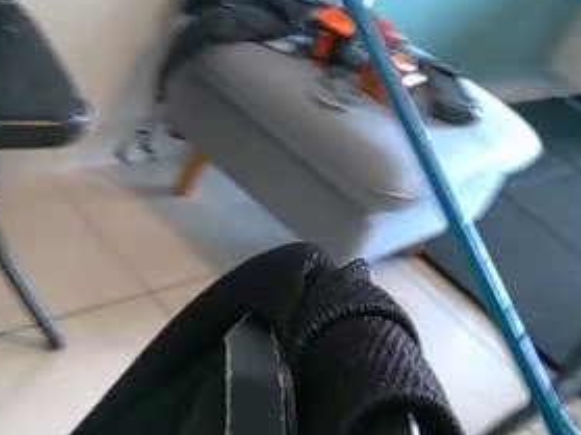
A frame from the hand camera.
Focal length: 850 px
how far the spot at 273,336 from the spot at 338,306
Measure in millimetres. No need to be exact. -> 10
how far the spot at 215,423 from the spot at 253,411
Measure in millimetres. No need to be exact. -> 4
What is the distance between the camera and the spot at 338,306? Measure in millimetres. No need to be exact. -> 105
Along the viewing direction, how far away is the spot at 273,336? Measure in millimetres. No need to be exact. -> 99
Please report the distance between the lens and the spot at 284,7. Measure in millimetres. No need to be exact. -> 1440
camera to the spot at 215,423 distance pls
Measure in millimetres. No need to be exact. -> 79
